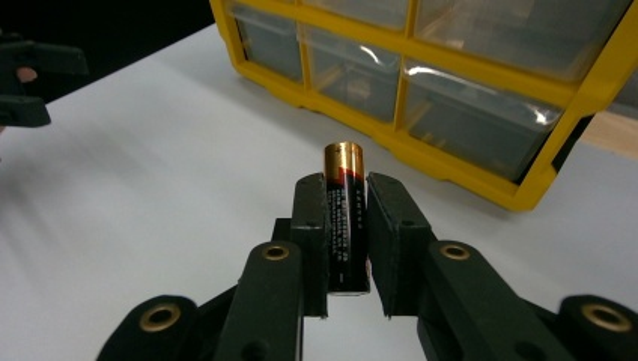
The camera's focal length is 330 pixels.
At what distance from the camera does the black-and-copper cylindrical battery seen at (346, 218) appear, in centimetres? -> 9.8cm
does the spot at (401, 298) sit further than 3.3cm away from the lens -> Yes
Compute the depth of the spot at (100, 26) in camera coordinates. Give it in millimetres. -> 852mm
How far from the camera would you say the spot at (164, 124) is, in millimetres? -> 410mm
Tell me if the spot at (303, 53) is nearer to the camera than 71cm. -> Yes
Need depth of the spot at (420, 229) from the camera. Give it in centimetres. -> 7.3cm
